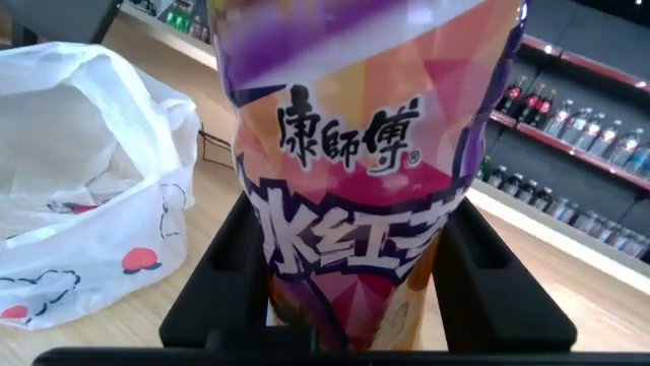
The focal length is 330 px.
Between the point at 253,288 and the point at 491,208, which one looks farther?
the point at 491,208

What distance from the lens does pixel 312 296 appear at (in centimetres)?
8.2

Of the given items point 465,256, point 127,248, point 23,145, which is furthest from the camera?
point 23,145

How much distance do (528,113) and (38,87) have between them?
1972 millimetres

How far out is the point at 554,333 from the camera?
0.063m

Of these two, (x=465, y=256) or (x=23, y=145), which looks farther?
(x=23, y=145)

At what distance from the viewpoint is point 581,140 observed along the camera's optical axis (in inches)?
64.35

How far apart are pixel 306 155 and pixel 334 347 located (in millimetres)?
58

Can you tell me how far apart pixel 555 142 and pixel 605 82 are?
0.353 m

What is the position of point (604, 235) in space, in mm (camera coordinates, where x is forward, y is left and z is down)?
(1624, -1426, 259)

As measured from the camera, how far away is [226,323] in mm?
66

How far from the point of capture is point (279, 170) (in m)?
0.066

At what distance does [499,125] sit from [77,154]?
2031 mm

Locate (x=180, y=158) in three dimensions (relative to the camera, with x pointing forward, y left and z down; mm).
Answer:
(368, 158, -29)

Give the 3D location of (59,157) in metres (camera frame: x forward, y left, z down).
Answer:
(0.379, 0.305, -0.031)

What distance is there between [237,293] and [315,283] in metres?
0.018

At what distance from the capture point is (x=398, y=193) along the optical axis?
0.217ft

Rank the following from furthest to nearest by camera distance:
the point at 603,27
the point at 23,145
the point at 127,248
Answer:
the point at 603,27 → the point at 23,145 → the point at 127,248

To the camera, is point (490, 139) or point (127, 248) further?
point (490, 139)

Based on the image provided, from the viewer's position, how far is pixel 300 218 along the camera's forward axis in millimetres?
70

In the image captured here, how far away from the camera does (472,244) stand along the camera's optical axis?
0.089 meters

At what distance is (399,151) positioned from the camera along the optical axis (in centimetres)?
6.2
